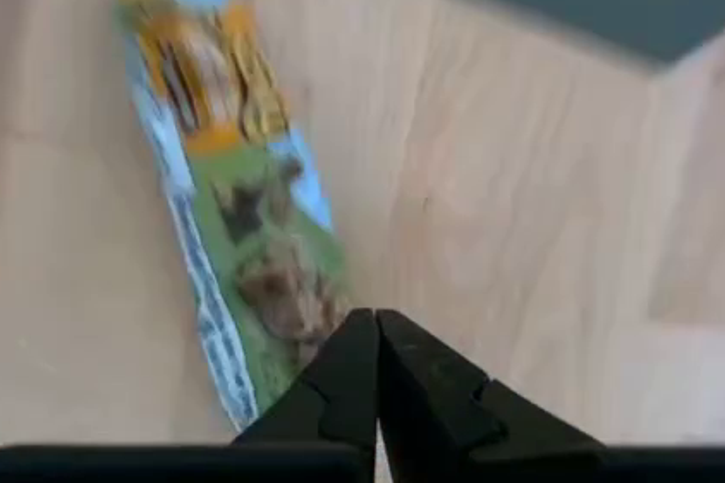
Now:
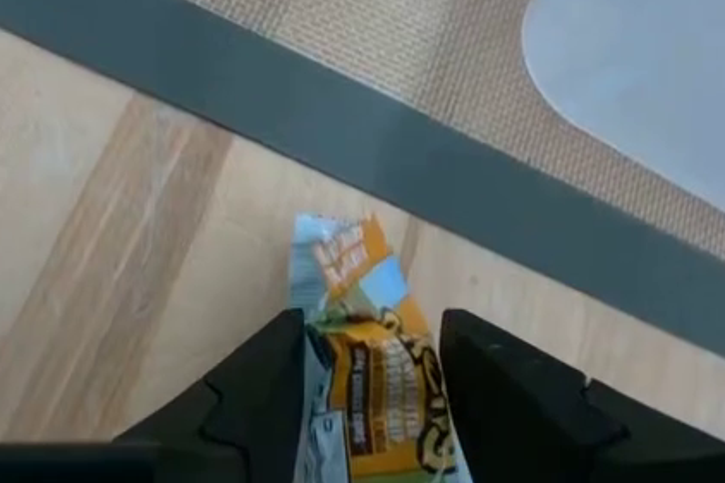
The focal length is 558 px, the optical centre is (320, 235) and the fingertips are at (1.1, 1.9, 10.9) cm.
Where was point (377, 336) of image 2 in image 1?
[181, 35]
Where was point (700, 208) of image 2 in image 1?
out of view
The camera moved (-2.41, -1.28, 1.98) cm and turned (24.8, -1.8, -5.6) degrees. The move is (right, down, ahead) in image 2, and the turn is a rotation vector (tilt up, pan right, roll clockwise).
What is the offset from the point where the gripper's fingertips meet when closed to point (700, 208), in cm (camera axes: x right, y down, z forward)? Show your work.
In image 1: out of view, so can't triangulate
Estimated depth ~ 15.1 cm
Right of the camera = (x - centre x) * depth / focal length = (700 - 320) * 15.1 / 558 = 10.3 cm
Down from the camera = (y - centre y) * depth / focal length = (208 - 235) * 15.1 / 558 = -0.7 cm
Offset = (right, down, depth) - fingertips = (10.3, -0.7, 15.1) - (1.1, 1.9, 10.9) = (9.2, -2.6, 4.2) cm
Is that point where the fingertips would close? no
